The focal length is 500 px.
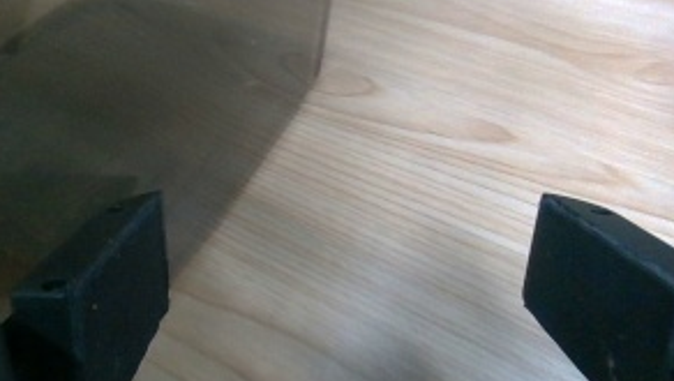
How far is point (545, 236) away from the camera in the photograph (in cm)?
9.8

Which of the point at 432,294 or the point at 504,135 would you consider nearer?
the point at 432,294

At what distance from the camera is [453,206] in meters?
0.156

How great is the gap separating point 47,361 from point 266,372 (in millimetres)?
67

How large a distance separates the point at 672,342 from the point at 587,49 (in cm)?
16.6

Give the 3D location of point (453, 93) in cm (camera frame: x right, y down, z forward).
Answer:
(4.2, -3.5, 18.7)

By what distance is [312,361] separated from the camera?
125 millimetres

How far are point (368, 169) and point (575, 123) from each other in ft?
0.250

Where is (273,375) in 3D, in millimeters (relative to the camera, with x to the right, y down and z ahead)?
(-16, 46, 122)

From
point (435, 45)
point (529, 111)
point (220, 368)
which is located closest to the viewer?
point (220, 368)

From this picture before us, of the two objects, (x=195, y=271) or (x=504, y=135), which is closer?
(x=195, y=271)

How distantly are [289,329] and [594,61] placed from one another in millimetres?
158

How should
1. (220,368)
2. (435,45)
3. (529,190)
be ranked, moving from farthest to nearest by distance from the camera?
(435,45)
(529,190)
(220,368)

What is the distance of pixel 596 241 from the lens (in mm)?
84

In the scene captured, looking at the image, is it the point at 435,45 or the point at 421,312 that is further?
the point at 435,45

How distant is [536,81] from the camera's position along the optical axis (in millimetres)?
193

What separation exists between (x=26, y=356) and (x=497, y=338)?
10.8 cm

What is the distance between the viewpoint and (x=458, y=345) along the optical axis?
0.425ft

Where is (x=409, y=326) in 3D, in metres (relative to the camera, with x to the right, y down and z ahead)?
(0.019, 0.036, 0.132)

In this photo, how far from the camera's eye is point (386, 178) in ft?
0.530

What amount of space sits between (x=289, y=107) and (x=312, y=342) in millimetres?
87

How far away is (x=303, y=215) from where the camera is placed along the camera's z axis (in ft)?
0.496

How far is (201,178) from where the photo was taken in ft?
0.518
